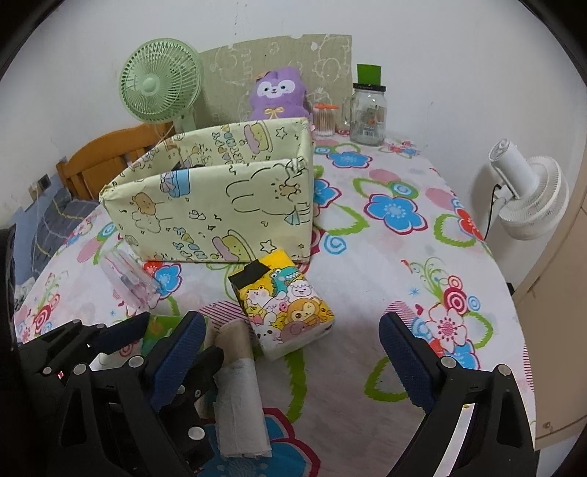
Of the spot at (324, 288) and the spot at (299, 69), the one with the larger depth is the spot at (299, 69).
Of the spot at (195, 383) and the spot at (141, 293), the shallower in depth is the spot at (195, 383).
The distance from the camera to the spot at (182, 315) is 6.8 inches.
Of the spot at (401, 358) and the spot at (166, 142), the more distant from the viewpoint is the spot at (166, 142).
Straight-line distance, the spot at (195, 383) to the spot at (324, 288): 4.8 inches.
